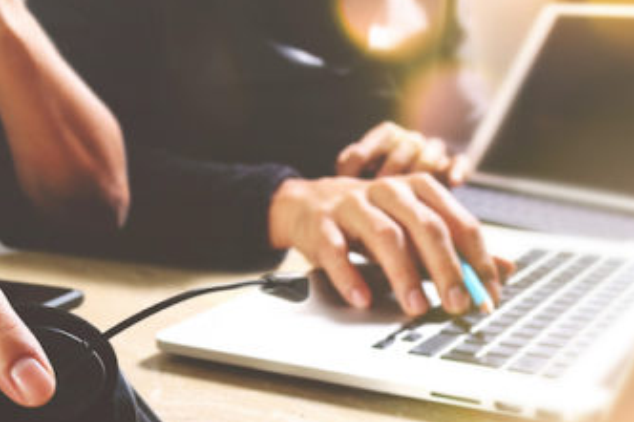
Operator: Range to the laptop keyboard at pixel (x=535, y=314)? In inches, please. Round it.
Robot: 23 in
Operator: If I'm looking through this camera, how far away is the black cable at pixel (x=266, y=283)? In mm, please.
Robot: 614 mm
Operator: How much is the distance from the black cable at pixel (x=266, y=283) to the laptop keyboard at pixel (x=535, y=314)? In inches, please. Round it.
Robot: 6 in
